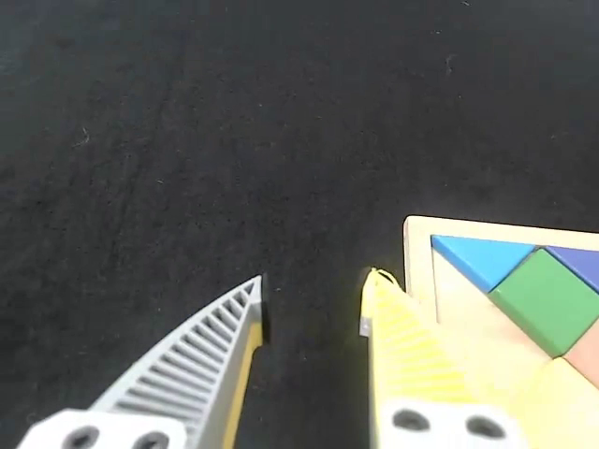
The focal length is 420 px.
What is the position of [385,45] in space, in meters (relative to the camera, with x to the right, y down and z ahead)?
(0.065, -0.117, 0.289)

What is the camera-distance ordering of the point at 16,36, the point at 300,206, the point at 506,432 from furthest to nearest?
the point at 16,36 → the point at 300,206 → the point at 506,432

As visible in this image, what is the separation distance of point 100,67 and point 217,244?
0.148 meters

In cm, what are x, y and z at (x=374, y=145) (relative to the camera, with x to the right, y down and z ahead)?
(4.8, -4.1, 24.0)

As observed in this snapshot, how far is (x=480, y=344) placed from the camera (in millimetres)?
180

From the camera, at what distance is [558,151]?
9.64 inches

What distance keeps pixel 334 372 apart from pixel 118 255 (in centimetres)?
10.9

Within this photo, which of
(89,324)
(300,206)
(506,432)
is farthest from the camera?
(300,206)

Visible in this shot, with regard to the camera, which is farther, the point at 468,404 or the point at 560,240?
the point at 560,240

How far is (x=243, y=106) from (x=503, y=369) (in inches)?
7.42

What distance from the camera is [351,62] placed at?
27.8cm

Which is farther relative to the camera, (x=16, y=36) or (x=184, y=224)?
(x=16, y=36)

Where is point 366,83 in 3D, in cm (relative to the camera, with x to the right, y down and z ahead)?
(4.8, -8.5, 26.7)

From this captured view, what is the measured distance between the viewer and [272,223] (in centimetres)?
20.9

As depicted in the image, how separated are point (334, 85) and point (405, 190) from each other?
0.086 meters

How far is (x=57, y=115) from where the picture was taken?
9.52 inches

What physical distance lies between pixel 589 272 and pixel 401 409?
17.1 cm

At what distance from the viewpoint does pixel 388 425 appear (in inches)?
2.83

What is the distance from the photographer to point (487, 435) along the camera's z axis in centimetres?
7.3

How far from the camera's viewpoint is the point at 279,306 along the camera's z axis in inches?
7.33

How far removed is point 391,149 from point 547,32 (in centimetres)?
17.4

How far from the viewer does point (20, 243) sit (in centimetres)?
19.7

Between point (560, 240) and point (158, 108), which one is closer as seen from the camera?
point (560, 240)
